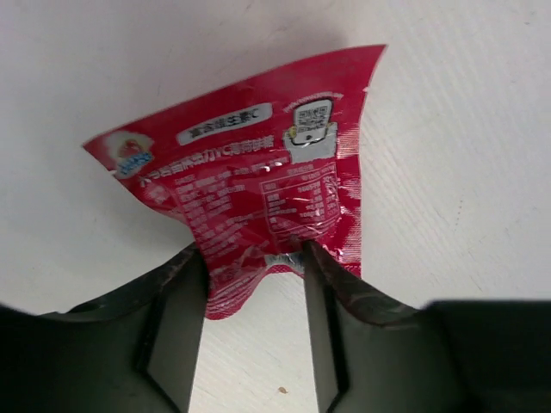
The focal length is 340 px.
### Estimate depth: point [258, 119].
Maybe 104 millimeters.

### Say the depth of the red-pink snack packet @ [258, 172].
Somewhere near 113 millimeters.

### distance from camera to point [341, 159]?
It's 123 millimeters away.

### Quick one: depth of point [120, 120]?
Point [120, 120] sits about 125 millimeters away.

### Give me the range from the camera to point [213, 352].
Roughly 182 millimeters from the viewpoint.

### Report the depth value at point [13, 283].
It's roughly 152 millimeters from the lens.

